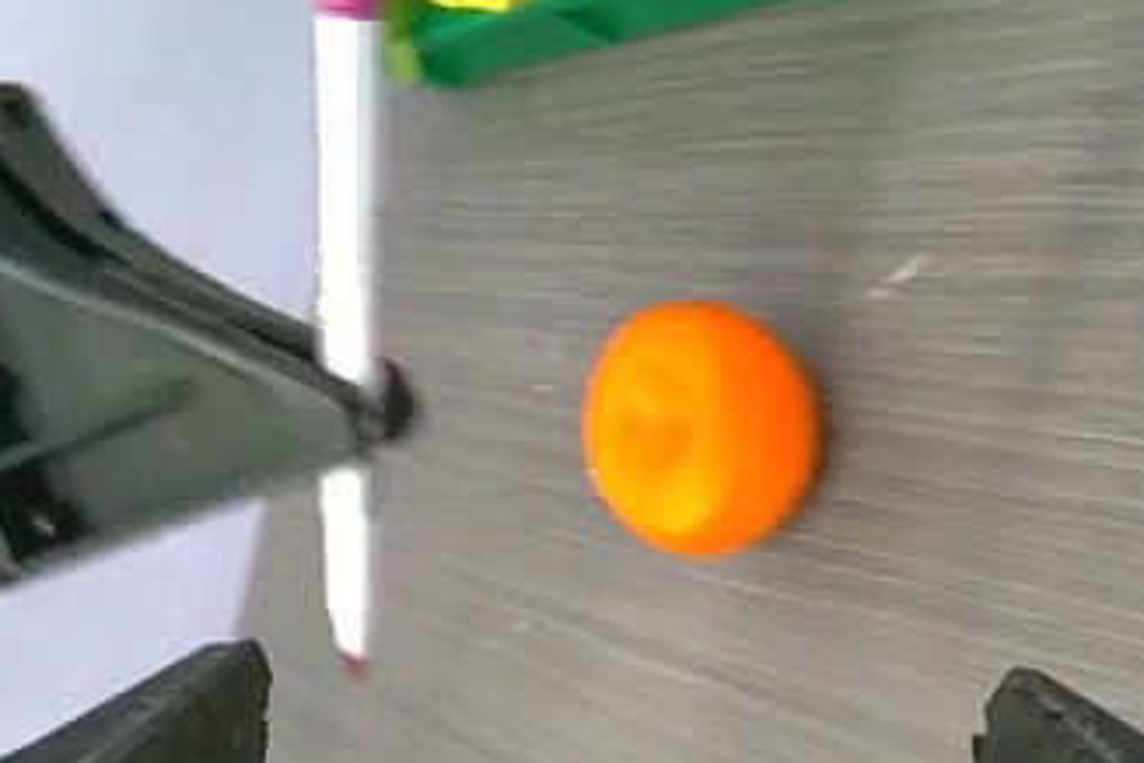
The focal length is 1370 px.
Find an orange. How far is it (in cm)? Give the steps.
Pixel: (701, 418)
Opposite edges: (703, 302), (703, 554)
Size in the image = 554 - 302 = 252 px
Physical size ~ 8.1 cm
Distance = focal length * physical size / size in the image = 1370 * 8.1 / 252 = 44.0 cm
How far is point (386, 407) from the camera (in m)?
0.26
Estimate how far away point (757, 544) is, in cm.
47.5
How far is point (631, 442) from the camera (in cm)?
45.1
